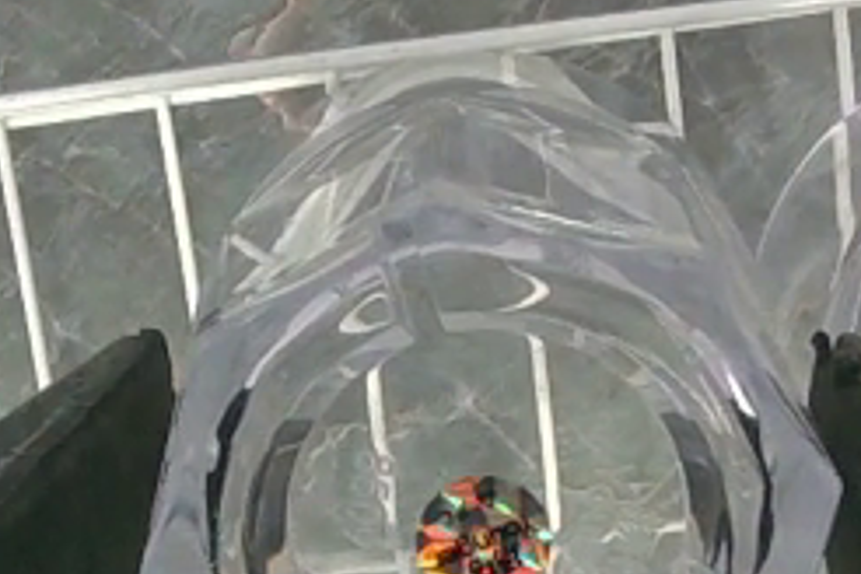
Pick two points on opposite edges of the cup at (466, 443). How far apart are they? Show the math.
True size ≈ 6.4 cm
Edges: (187, 382), (829, 523)
Size in pixels = √((829 − 187)² + (523 − 382)²) = 657 px
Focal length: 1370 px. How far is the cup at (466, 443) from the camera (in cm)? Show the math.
Depth = focal length × true size ÷ size in pixels = 1370 × 6.4 ÷ 657 = 13.3 cm
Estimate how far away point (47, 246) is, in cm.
26.3
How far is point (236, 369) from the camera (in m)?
0.130
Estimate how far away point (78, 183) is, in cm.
26.0
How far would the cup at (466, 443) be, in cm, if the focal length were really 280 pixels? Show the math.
Depth = focal length × true size ÷ size in pixels = 280 × 6.4 ÷ 657 = 2.7 cm
